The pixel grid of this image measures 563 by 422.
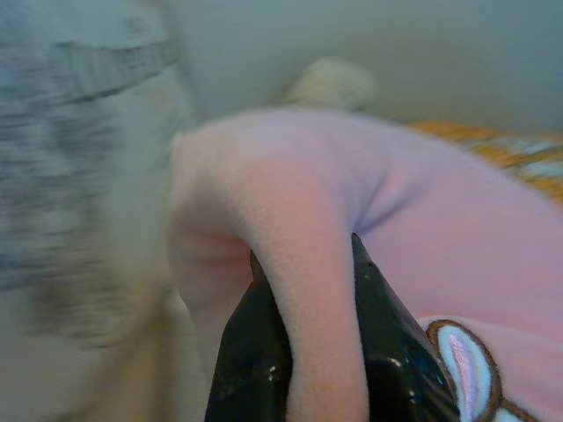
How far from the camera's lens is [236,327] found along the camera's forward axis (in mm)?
61

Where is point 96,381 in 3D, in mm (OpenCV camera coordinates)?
(-157, 142, 298)

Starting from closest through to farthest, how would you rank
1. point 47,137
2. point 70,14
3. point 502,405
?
point 502,405, point 47,137, point 70,14

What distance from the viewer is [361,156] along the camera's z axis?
111 millimetres

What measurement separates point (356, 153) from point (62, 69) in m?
0.361

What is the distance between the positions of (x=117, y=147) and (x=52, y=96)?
12.7 cm

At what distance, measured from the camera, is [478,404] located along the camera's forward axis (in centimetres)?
7.7

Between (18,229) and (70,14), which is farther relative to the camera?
(70,14)

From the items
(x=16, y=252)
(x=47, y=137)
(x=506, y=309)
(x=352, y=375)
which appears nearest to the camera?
(x=352, y=375)

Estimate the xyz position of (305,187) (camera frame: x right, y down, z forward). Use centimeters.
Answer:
(0.4, -0.4, 6.9)

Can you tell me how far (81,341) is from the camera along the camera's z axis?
0.292m

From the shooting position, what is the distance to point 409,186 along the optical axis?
0.124 meters

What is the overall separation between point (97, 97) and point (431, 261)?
17.01 inches

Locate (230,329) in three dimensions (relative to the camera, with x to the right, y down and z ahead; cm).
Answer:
(-0.9, 2.0, 6.1)

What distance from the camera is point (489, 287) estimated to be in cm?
11.1

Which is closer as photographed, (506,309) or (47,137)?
(506,309)

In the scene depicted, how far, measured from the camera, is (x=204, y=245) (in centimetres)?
10.3

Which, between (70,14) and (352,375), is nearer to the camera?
(352,375)

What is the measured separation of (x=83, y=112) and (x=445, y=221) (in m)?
0.383

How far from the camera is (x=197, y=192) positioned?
0.279 feet

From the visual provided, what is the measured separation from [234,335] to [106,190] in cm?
38.7

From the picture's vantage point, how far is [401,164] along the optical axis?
12.8 centimetres

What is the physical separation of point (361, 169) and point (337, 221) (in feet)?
0.137
